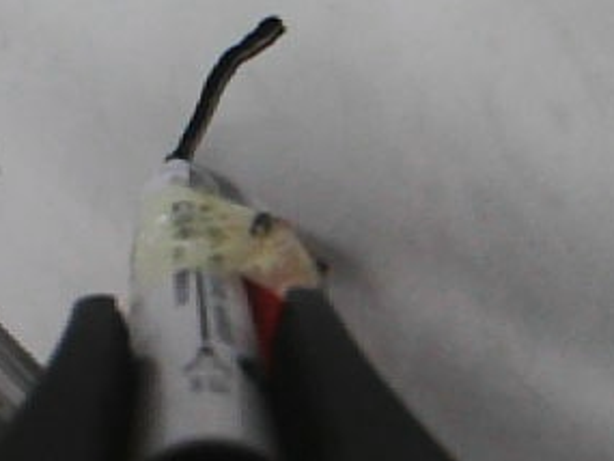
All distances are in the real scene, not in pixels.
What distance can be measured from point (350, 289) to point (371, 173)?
2.3cm

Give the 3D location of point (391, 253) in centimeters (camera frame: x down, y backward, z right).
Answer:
(0.4, -19.3, 1.5)

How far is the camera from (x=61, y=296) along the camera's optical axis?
24.2 centimetres

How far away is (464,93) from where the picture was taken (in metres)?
0.177

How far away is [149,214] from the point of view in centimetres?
13.8

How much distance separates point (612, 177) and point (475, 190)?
23mm

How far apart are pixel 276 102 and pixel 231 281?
86 millimetres

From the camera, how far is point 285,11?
0.191 meters

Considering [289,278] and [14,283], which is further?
[14,283]

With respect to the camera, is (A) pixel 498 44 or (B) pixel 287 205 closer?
(A) pixel 498 44

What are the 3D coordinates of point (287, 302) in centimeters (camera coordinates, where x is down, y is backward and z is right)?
(0.8, -11.4, -0.2)

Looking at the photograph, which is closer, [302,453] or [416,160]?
[302,453]

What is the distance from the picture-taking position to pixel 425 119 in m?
0.182

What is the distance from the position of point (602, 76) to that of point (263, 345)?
0.275 feet

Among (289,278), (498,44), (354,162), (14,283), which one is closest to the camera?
(289,278)

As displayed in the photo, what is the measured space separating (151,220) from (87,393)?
0.046 m

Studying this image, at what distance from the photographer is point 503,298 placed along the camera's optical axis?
183 mm

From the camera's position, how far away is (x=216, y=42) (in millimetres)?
201

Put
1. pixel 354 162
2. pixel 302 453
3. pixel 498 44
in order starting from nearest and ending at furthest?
pixel 302 453 → pixel 498 44 → pixel 354 162

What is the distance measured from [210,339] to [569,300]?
91mm

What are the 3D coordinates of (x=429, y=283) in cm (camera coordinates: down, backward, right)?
(0.9, -19.0, 2.1)

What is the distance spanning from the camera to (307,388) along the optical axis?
94mm

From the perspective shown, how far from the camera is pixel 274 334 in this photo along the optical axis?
107mm
